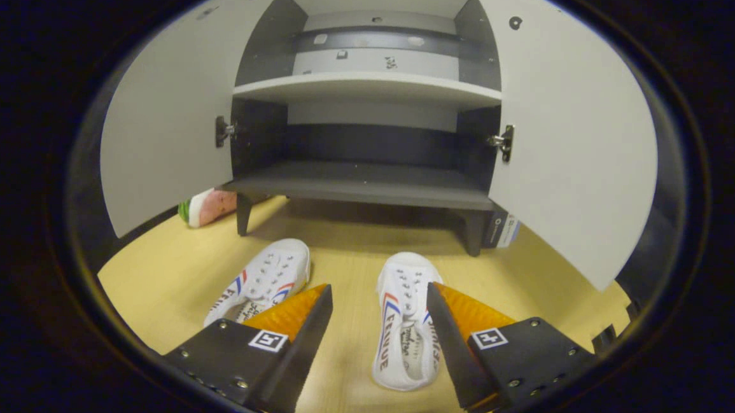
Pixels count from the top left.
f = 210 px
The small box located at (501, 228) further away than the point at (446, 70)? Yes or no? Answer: No
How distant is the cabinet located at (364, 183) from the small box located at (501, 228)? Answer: 29.3 centimeters
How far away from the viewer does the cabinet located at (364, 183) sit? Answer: 34.8 centimeters
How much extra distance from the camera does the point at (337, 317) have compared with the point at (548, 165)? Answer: 6.8 centimeters
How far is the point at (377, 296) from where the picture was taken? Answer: 26.7 centimeters
